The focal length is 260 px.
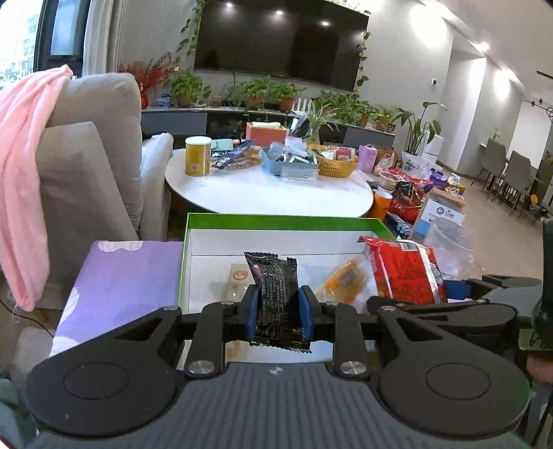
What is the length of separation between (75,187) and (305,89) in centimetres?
240.8

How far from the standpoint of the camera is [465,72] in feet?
8.601

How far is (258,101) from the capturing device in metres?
2.098

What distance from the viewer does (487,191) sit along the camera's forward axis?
332.2 cm

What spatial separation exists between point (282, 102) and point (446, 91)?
2.668m

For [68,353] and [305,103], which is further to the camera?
[305,103]

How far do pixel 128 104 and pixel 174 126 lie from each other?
71.51 inches

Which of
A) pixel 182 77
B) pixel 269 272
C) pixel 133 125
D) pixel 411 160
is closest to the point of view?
pixel 269 272

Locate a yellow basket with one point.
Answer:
(337, 163)

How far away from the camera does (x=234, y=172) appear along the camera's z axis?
0.847 m

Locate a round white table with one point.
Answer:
(270,189)

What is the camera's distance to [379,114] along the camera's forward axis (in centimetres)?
239.9

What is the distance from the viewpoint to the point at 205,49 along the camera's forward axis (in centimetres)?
178.1

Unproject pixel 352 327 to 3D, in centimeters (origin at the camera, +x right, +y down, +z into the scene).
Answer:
(2.6, 3.2, 8.1)

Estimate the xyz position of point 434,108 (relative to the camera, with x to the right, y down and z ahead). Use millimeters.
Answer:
(2075, -1620, 2658)

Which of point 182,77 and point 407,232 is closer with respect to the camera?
point 407,232

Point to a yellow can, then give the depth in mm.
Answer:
(198, 156), 759 mm

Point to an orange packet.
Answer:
(345, 279)

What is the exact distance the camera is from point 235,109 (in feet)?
6.708

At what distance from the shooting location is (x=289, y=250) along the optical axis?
36.5 centimetres

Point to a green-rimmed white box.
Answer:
(277, 220)

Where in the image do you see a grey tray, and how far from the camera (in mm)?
(288,163), 830 mm

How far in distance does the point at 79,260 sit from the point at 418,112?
136.62 inches
